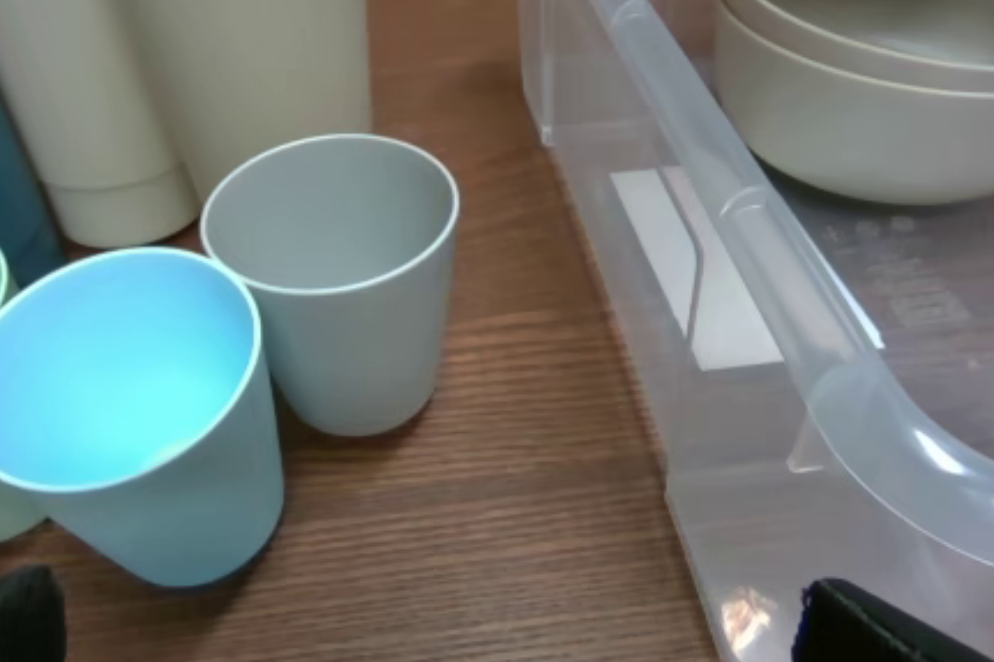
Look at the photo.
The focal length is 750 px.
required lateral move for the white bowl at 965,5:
right
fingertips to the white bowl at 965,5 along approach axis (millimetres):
325
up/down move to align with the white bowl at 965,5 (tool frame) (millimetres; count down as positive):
-59
